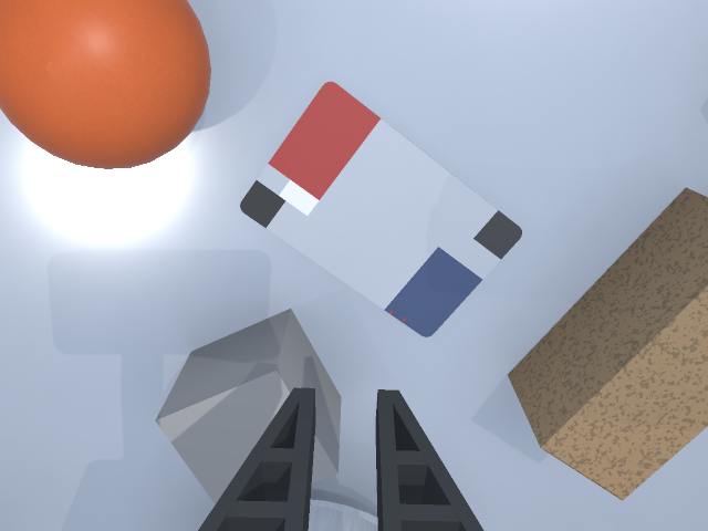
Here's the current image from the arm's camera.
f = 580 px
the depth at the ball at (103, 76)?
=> Around 13.3 centimeters
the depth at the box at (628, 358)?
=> Around 17.4 centimeters
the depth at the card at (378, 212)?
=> Around 20.1 centimeters
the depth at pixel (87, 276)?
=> Around 21.1 centimeters
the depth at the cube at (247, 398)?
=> Around 17.9 centimeters
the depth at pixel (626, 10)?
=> Around 17.8 centimeters
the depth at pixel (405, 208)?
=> Around 20.0 centimeters
